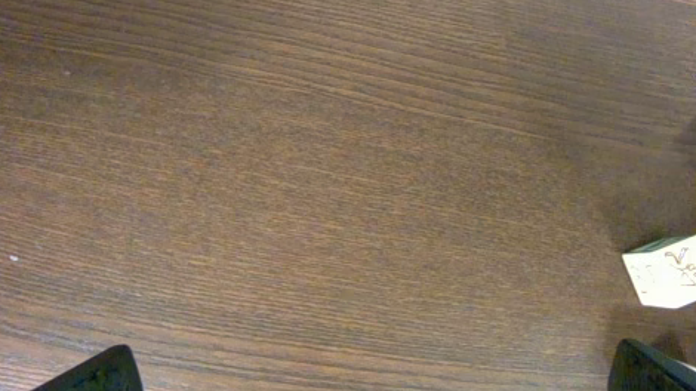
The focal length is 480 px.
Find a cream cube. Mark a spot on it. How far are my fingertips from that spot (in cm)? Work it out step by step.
Where the fingertips would meet: pixel (374, 370), depth ≈ 9.5 cm
Cream cube: pixel (674, 271), depth ≈ 24.4 cm
Ahead = object depth - fingertip depth = 24.4 - 9.5 = 14.9 cm
Right of the fingertips ≈ 15.2 cm
Down from the fingertips ≈ 0.3 cm
Distance = sqrt(ahead^2 + right^2 + down^2) = sqrt(14.9^2 + 15.2^2 + 0.3^2) = 21.3 cm
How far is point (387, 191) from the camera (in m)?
0.27
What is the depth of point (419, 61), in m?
0.29
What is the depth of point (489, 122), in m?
0.28
